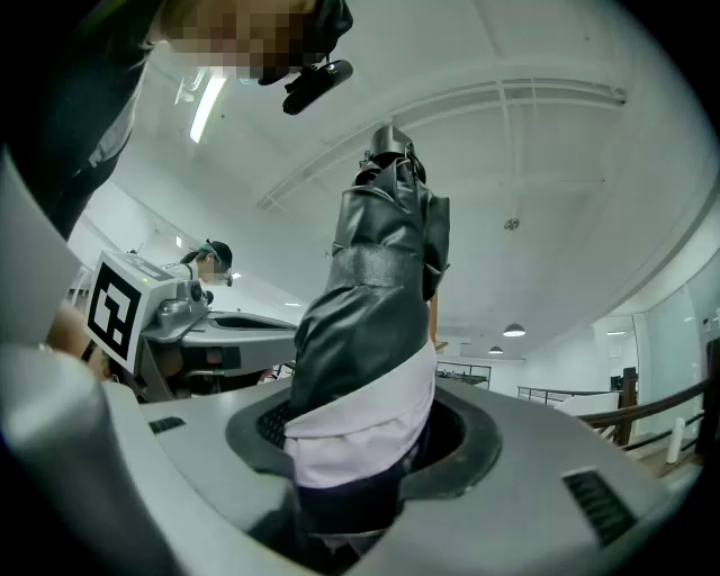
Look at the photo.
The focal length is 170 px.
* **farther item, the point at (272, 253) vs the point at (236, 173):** The point at (272, 253)
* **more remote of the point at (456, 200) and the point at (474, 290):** The point at (474, 290)
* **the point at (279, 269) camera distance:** 435 centimeters
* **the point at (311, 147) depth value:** 193 centimeters
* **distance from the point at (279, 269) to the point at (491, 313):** 647 centimeters
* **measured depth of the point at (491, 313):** 463 centimeters
